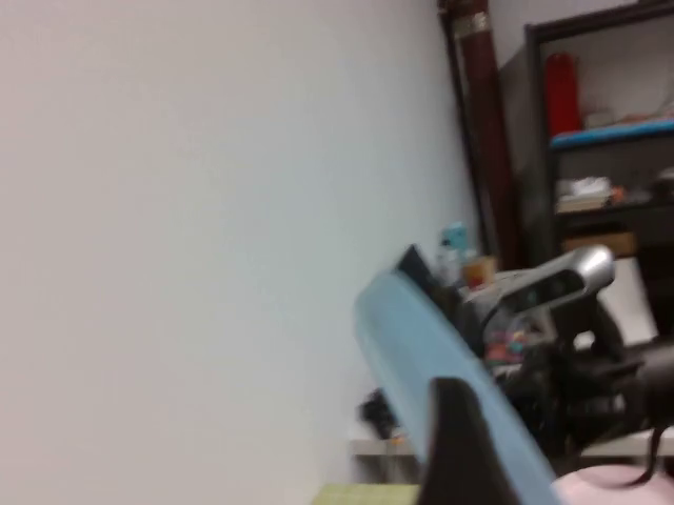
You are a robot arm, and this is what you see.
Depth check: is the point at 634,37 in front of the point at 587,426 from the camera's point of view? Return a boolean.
false
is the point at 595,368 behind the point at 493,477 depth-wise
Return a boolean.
true
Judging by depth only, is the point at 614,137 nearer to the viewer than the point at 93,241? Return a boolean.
false
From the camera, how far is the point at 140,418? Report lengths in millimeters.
578 mm, roughly.
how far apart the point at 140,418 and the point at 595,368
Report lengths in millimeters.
Approximately 389 mm.
